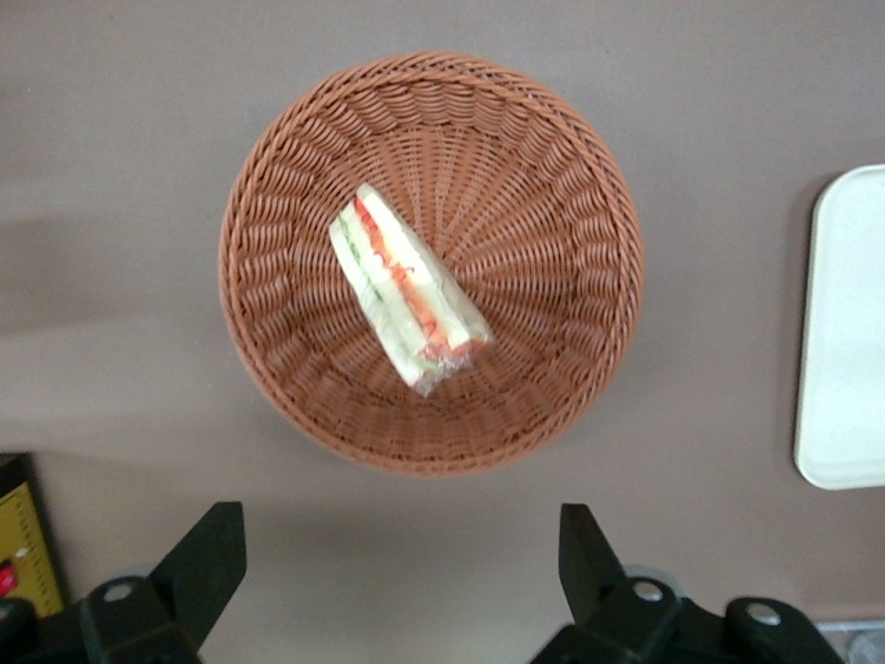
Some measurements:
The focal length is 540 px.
- Ignore everything else; how wide is the basket? No need to be exact. Tell me briefly.
- The basket: about 0.29m.
- Which one is closer to the lens, the sandwich or the tray, in this image? Answer in a sentence.
- The sandwich is in front.
